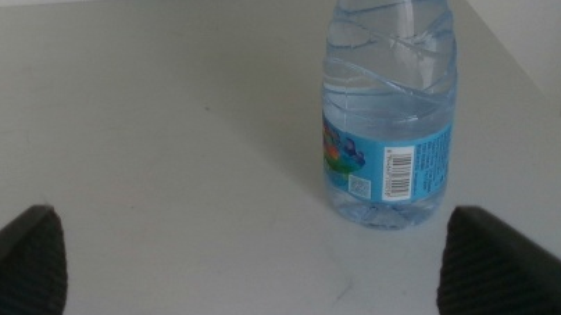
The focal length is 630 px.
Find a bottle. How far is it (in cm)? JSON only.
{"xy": [390, 60], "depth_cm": 29.3}
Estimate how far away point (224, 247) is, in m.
0.340
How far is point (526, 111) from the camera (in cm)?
43.0
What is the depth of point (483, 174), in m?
0.378
